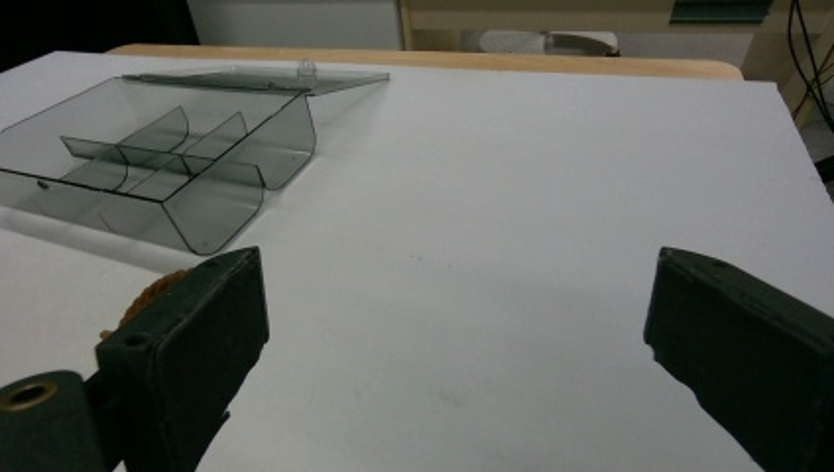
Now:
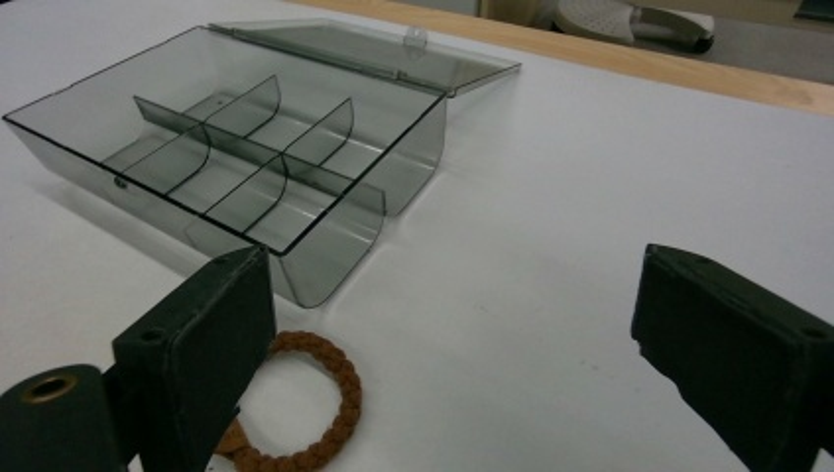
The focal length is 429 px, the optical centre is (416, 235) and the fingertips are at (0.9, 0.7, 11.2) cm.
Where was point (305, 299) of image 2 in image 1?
[196, 248]
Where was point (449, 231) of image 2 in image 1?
[321, 194]
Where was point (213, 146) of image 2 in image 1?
[130, 164]
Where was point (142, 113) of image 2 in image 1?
[69, 149]
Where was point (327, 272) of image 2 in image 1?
[218, 233]
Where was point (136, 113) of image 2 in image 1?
[65, 151]
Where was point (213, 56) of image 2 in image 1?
[130, 102]
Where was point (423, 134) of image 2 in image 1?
[288, 123]
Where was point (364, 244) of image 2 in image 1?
[250, 211]
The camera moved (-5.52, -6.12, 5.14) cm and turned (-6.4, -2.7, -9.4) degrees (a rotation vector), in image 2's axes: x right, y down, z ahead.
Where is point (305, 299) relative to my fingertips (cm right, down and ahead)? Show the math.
Same point in image 1: (196, 248)
Lens distortion: small
Corrected for the turn = (196, 248) rotated by (6.4, 2.7, 9.4) degrees = (224, 166)
Shift in y = 166 - 299 = -133 px
Pixels from centre = 166 - 235 = -69 px
Depth = (focal length * move down - pixels from centre * move ahead) / shift = (429 * (-6.12) - (-69) * 5.14) / (-133) = (-2625.48 - (-354.66)) / (-133) = -2270.82 / (-133) = 17.1 cm
Right of the camera = (x - centre x) * depth / focal length = (305 - 416) * 17.1 / 429 = -4.4 cm
Down from the camera = (y - centre y) * depth / focal length = (299 - 235) * 17.1 / 429 = 2.6 cm
Offset = (right, down, depth) - fingertips = (-4.4, 2.6, 17.1) - (0.9, 0.7, 11.2) = (-5.3, 1.9, 5.9) cm
Between the fingers? no
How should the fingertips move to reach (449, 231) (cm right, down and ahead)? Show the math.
Same point in image 1: (321, 194)
Lens distortion: small
Corrected for the turn = (321, 194) rotated by (6.4, 2.7, 9.4) degrees = (352, 132)
Shift in y = 132 - 231 = -99 px
Pixels from centre = 132 - 235 = -103 px
Depth = (focal length * move down - pixels from centre * move ahead) / shift = (429 * (-6.12) - (-103) * 5.14) / (-99) = (-2625.48 - (-529.42)) / (-99) = -2096.06 / (-99) = 21.2 cm
Right of the camera = (x - centre x) * depth / focal length = (449 - 416) * 21.2 / 429 = 1.6 cm
Down from the camera = (y - centre y) * depth / focal length = (231 - 235) * 21.2 / 429 = -0.2 cm
Offset = (right, down, depth) - fingertips = (1.6, -0.2, 21.2) - (0.9, 0.7, 11.2) = (0.7, -0.9, 10.0) cm
Between the fingers? no
